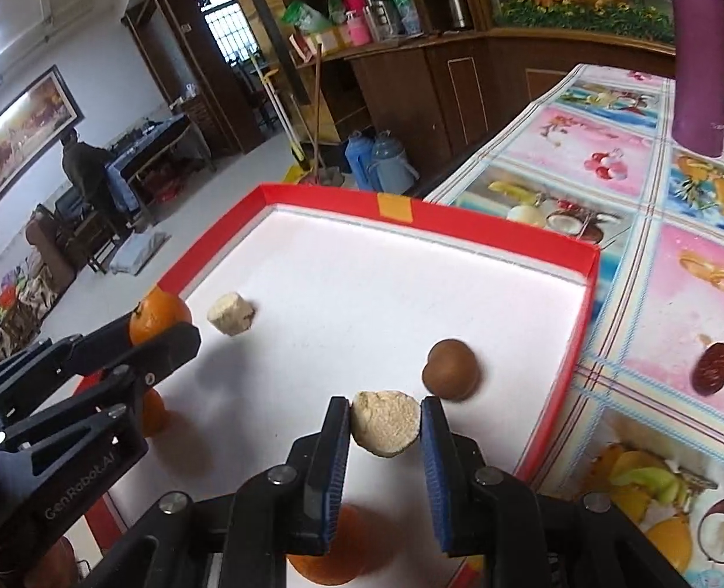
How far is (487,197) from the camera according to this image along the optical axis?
0.802ft

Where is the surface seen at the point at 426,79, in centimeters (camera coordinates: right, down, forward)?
(23.8, -84.1, 120.5)

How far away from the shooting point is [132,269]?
7.870 feet

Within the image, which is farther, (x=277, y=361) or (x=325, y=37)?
(x=325, y=37)

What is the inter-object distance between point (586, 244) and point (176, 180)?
4166 millimetres

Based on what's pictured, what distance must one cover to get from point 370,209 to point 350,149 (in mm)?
1490

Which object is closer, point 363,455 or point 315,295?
point 363,455

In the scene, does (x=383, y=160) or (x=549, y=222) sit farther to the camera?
(x=383, y=160)

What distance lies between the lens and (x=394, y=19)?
127.6 cm

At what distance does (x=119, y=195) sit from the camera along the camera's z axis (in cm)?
275.4

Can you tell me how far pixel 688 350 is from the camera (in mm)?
125

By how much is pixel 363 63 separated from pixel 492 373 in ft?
5.21

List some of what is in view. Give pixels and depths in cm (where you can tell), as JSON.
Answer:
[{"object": "tray", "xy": [327, 199], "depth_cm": 25.8}, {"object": "dark red date", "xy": [712, 369]}, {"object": "beige chunk", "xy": [387, 424], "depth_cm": 11.2}, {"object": "purple flask", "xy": [699, 45]}, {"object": "person", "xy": [82, 167]}, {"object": "brown round fruit", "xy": [451, 369], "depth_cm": 13.8}]

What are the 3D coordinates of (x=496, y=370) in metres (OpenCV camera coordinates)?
(0.061, 0.034, 0.153)

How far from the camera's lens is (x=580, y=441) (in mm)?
124

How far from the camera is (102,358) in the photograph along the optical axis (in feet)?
0.48

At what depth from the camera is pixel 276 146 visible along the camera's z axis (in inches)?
124.05

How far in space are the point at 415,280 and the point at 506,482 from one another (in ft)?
0.47
